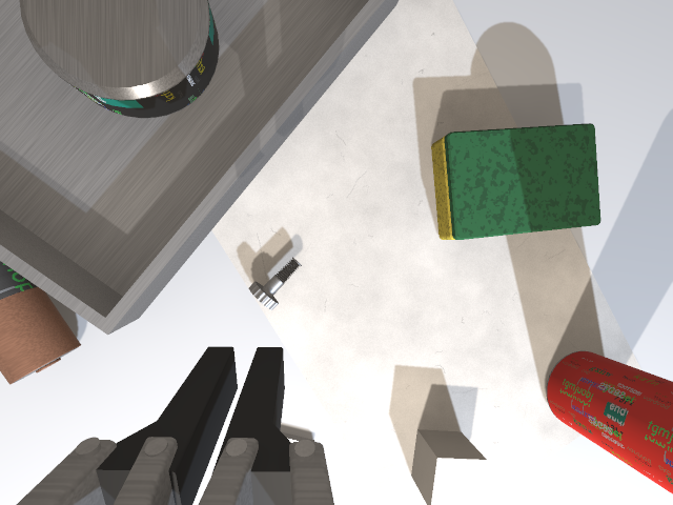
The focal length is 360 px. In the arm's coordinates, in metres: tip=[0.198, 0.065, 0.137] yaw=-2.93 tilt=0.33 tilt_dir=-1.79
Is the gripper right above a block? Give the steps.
Block: pixel (448, 468)
Where the gripper would land: (263, 312)
Gap right in the image ~ 0.108 m
Gap up in the image ~ -0.088 m
Image right, in the arm's axes = (cos(yaw), sin(yaw)) = (cos(-2.93), sin(-2.93)) = (-0.978, -0.210)
Image up, in the arm's axes = (-sin(yaw), cos(yaw)) = (0.210, -0.978)
Move = gap right * image right + gap up * image up = 0.108 * (-0.978, -0.210) + (-0.088) * (0.210, -0.978) = (-0.124, 0.063) m
Target = tip + move = (0.198, 0.065) + (-0.124, 0.063) = (0.074, 0.128) m
Distance to move = sqrt((-0.124)**2 + 0.063**2) = 0.139 m
Lined up (within 0.02 m)? 0.139 >= 0.02, so no
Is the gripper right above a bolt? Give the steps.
Bolt: pixel (273, 285)
Where the gripper would land: (263, 312)
Gap right in the image ~ 0.007 m
Gap up in the image ~ 0.018 m
Image right, in the arm's axes = (cos(yaw), sin(yaw)) = (cos(-2.93), sin(-2.93)) = (-0.978, -0.210)
Image up, in the arm's axes = (-sin(yaw), cos(yaw)) = (0.210, -0.978)
Move = gap right * image right + gap up * image up = 0.007 * (-0.978, -0.210) + 0.018 * (0.210, -0.978) = (-0.003, -0.019) m
Target = tip + move = (0.198, 0.065) + (-0.003, -0.019) = (0.195, 0.046) m
Distance to move = sqrt((-0.003)**2 + (-0.019)**2) = 0.019 m
Lined up (within 0.02 m)? 0.019 < 0.02, so yes
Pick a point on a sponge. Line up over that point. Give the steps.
Sponge: pixel (515, 181)
Where the gripper would land: (263, 312)
Gap right in the image ~ 0.149 m
Gap up in the image ~ 0.081 m
Image right, in the arm's axes = (cos(yaw), sin(yaw)) = (cos(-2.93), sin(-2.93)) = (-0.978, -0.210)
Image up, in the arm's axes = (-sin(yaw), cos(yaw)) = (0.210, -0.978)
Move = gap right * image right + gap up * image up = 0.149 * (-0.978, -0.210) + 0.081 * (0.210, -0.978) = (-0.129, -0.111) m
Target = tip + move = (0.198, 0.065) + (-0.129, -0.111) = (0.069, -0.046) m
Distance to move = sqrt((-0.129)**2 + (-0.111)**2) = 0.170 m
Lined up to begin with (within 0.02 m)? 0.170 >= 0.02, so no
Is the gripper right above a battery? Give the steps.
Battery: pixel (29, 328)
Where the gripper would land: (263, 312)
Gap right in the image ~ -0.112 m
Gap up in the image ~ -0.002 m
Image right, in the arm's axes = (cos(yaw), sin(yaw)) = (cos(-2.93), sin(-2.93)) = (-0.978, -0.210)
Image up, in the arm's axes = (-sin(yaw), cos(yaw)) = (0.210, -0.978)
Move = gap right * image right + gap up * image up = -0.112 * (-0.978, -0.210) + (-0.002) * (0.210, -0.978) = (0.109, 0.025) m
Target = tip + move = (0.198, 0.065) + (0.109, 0.025) = (0.307, 0.090) m
Distance to move = sqrt(0.109**2 + 0.025**2) = 0.112 m
Lined up (within 0.02 m)? 0.112 >= 0.02, so no
